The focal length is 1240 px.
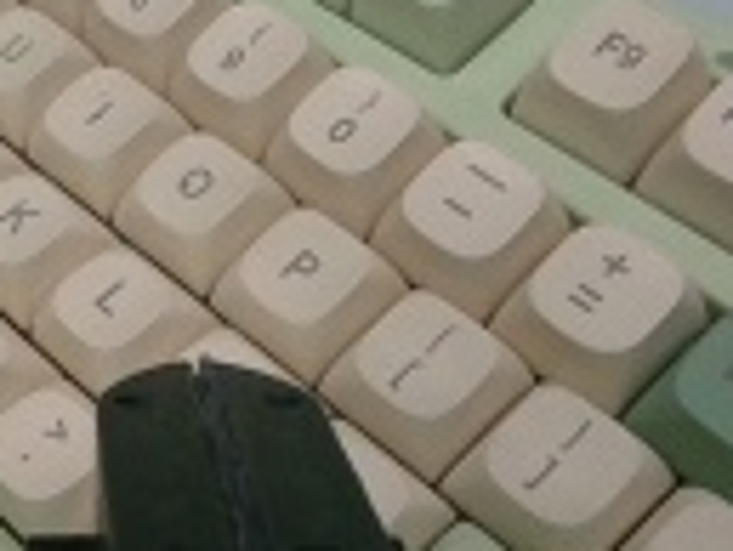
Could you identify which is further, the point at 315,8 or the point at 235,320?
the point at 315,8

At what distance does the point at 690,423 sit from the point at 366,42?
0.231 feet

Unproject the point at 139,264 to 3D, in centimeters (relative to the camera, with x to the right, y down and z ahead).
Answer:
(-2.9, -0.2, 15.4)

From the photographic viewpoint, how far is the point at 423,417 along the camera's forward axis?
0.142 metres

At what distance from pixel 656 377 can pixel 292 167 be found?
0.166 ft

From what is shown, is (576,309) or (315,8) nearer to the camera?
(576,309)

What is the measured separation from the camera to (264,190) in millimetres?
160

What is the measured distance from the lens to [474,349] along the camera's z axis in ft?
0.477

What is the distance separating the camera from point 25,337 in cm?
15.4

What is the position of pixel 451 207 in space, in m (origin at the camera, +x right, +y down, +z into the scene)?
(0.009, -0.008, 0.154)

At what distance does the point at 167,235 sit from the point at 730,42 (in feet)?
0.251

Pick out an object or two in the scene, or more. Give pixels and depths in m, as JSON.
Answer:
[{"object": "keyboard", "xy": [480, 190], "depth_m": 0.155}]

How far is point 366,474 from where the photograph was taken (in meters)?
0.140

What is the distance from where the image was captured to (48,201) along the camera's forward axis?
16.0 centimetres

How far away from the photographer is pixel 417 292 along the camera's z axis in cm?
15.1

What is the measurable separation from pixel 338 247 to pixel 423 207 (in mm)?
11

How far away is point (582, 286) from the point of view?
0.148m
